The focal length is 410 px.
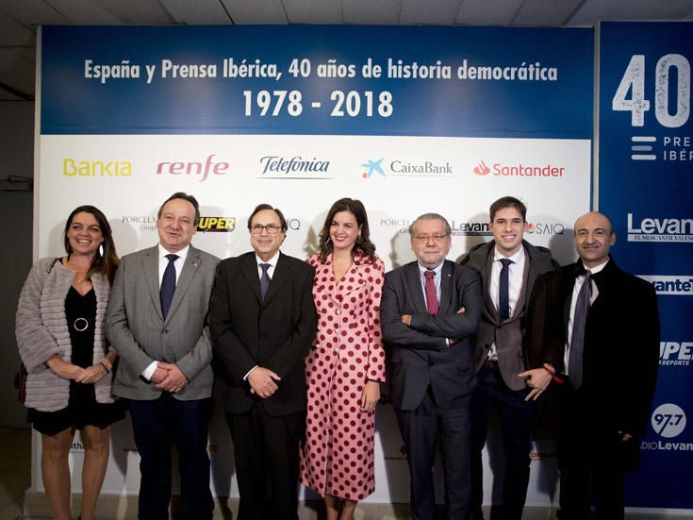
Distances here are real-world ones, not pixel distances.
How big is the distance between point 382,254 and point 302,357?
108cm

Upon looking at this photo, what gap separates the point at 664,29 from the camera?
2.88 m

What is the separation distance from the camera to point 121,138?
9.70 ft

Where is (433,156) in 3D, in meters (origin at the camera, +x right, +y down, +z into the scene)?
(0.63, -0.75, 2.93)

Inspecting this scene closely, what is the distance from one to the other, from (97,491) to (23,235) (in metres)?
3.07

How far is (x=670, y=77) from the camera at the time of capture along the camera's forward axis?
2878mm

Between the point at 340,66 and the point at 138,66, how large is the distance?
1473mm

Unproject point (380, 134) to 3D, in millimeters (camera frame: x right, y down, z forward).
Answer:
(246, -904, 2930)

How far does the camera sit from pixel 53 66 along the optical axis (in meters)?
2.96

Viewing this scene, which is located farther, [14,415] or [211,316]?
[14,415]

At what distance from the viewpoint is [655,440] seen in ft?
9.40

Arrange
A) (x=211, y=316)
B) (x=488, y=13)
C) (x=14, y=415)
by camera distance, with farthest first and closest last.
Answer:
(x=14, y=415), (x=488, y=13), (x=211, y=316)

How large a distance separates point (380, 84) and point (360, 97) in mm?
171

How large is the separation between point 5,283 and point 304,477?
3.97 m

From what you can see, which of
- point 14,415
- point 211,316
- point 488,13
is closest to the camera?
point 211,316

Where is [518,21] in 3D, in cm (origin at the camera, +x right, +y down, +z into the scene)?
(124, -173, 294)

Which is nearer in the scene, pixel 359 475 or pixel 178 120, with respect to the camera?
pixel 359 475

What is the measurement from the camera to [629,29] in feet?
9.49

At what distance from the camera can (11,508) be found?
9.65ft

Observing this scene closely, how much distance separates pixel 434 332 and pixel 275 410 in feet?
3.08

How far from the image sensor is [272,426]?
2.17m

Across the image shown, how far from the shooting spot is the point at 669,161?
9.45 ft

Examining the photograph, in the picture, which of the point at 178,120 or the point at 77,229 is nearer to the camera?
the point at 77,229
